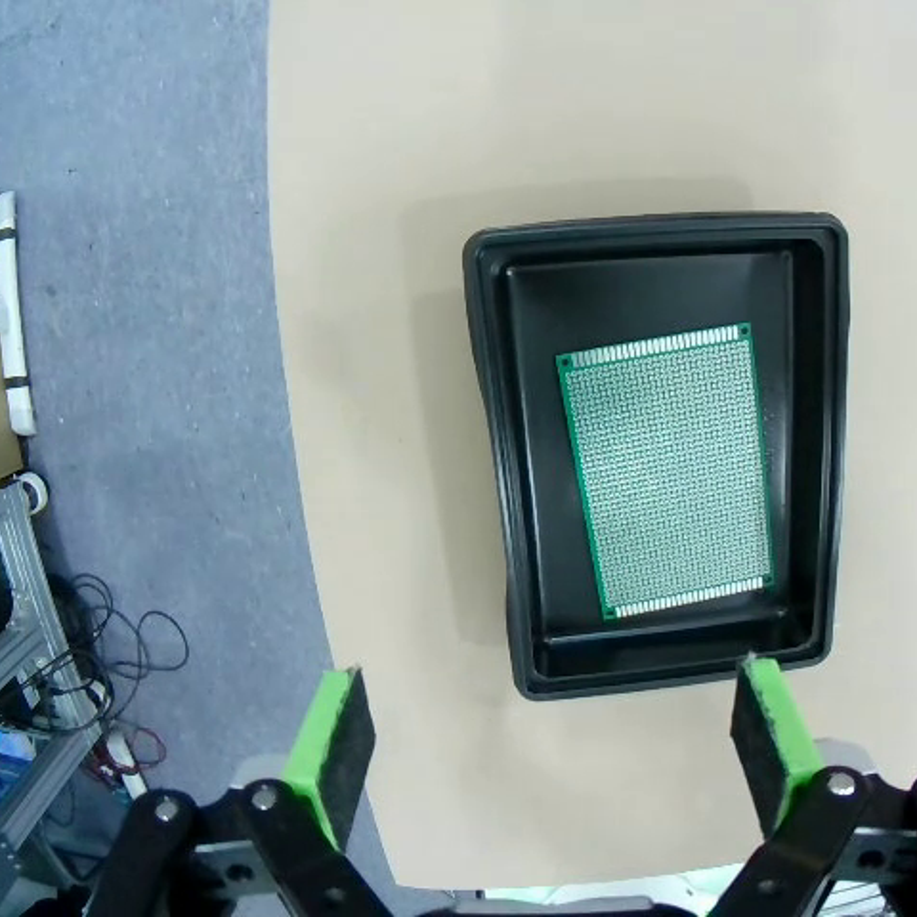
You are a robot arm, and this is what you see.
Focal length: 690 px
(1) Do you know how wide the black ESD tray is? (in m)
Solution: 0.133
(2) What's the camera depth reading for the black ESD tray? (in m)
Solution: 0.257
